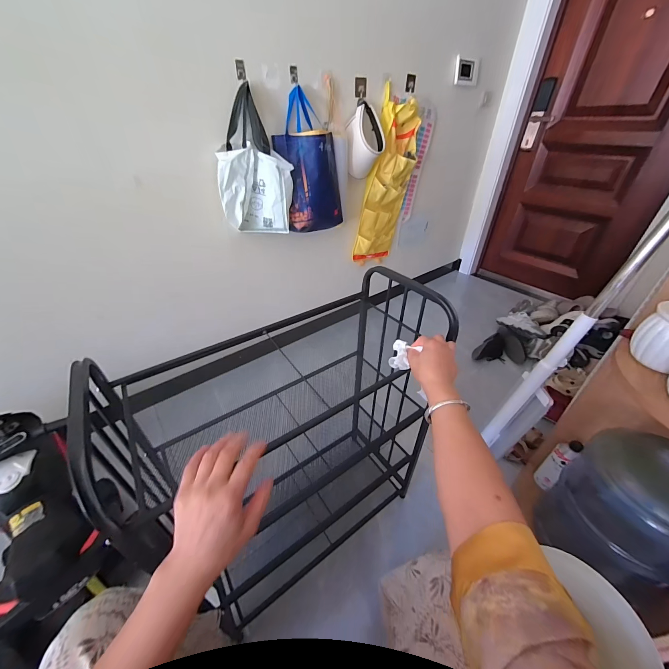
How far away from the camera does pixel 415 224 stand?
2013 millimetres

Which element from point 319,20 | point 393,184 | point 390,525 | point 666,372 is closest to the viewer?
point 666,372

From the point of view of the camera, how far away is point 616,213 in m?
1.723

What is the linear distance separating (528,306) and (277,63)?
173.4 centimetres

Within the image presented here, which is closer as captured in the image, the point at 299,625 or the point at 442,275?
the point at 299,625

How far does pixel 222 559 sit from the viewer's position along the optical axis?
0.977ft

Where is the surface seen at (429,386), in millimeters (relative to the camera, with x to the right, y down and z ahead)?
(151, 82, 453)

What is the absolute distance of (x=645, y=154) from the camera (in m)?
1.584

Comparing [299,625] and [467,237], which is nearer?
[299,625]

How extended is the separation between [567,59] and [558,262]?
47.18 inches

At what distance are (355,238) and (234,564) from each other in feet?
4.740

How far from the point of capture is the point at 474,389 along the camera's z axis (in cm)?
137.4

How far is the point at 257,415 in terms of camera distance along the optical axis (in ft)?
2.381

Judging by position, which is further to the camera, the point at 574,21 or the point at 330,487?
the point at 574,21

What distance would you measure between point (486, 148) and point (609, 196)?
0.815 m

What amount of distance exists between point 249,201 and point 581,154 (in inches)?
84.06

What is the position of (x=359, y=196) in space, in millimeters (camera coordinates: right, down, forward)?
(129, -700, 1448)

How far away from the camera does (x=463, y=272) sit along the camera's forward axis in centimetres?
256.3

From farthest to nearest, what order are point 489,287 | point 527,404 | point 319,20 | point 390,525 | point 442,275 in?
point 442,275 > point 489,287 > point 319,20 > point 390,525 > point 527,404

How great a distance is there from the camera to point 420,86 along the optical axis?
141.3 centimetres

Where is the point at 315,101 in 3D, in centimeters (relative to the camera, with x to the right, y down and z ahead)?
(-7.3, -91.5, 111.8)

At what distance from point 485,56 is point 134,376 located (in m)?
2.329

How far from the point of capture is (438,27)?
1.351 metres
